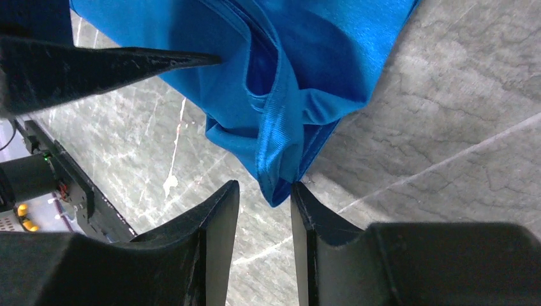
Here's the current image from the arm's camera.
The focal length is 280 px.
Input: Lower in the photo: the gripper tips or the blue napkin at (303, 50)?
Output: The gripper tips.
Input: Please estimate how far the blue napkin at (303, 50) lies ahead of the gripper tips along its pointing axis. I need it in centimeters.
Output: Roughly 5.3cm.
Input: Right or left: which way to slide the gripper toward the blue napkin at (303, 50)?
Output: Right.
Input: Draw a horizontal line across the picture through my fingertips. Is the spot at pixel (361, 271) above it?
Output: No.
